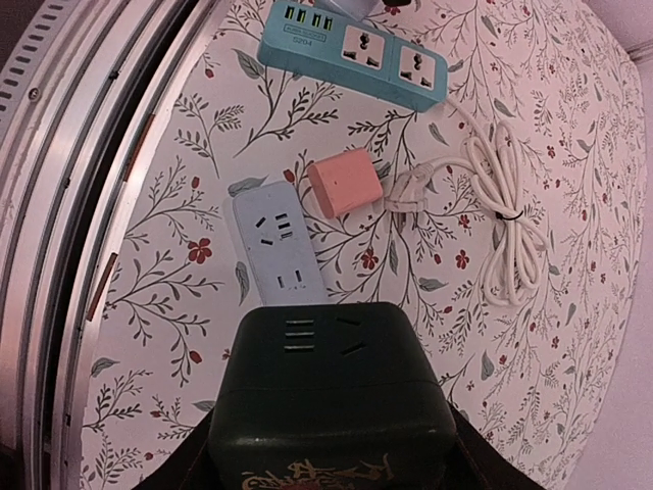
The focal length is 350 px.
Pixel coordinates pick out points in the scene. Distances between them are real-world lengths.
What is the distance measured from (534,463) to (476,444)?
478 mm

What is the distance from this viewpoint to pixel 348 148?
272 millimetres

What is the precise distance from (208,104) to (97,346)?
201mm

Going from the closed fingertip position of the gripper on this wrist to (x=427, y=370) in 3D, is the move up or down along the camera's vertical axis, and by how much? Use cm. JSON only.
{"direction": "up", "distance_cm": 2.1}

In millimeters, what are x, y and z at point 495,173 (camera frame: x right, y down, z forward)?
(161, -67, 305)

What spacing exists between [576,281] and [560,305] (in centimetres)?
4.7

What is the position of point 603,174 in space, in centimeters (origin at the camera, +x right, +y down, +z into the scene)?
(40.9, -10.2, 39.8)

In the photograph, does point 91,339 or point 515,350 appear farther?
point 515,350

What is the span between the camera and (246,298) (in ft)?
0.818

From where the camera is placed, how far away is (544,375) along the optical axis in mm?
357

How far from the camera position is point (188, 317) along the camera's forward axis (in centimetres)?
23.6

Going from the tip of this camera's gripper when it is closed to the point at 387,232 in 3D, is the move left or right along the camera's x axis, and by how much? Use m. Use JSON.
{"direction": "right", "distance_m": 0.047}

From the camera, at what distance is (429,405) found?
6.9 centimetres

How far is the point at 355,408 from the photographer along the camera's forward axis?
0.069 meters

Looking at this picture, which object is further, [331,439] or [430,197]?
[430,197]

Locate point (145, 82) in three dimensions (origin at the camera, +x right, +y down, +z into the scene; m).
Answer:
(-0.147, -0.129, 0.233)

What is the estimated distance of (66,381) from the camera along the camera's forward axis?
213mm

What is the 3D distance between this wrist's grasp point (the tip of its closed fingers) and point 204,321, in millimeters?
173

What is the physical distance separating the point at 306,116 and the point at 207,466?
247mm

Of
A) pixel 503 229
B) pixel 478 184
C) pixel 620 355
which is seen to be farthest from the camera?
pixel 620 355

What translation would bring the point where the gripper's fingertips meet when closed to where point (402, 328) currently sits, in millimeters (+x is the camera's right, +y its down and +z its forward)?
(20, -28, 5)

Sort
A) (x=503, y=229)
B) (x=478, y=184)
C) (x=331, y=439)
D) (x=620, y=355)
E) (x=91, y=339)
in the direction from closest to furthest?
(x=331, y=439) → (x=91, y=339) → (x=478, y=184) → (x=503, y=229) → (x=620, y=355)

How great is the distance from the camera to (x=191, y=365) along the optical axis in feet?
0.775

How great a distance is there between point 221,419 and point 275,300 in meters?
0.162

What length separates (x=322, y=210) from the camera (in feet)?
0.856

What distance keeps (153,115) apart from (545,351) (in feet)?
1.571

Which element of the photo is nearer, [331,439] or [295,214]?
[331,439]
